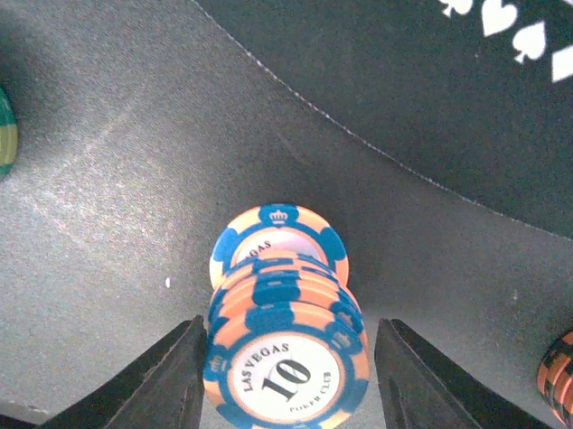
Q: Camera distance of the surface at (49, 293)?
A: About 11 centimetres.
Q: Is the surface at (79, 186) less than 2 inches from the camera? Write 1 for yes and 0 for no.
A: 0
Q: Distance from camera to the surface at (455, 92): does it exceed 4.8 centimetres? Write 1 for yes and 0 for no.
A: 1
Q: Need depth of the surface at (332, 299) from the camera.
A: The camera is 8 centimetres from the surface at (332, 299).
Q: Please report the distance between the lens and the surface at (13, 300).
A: Approximately 11 centimetres.
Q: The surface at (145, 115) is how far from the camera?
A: Roughly 9 centimetres.
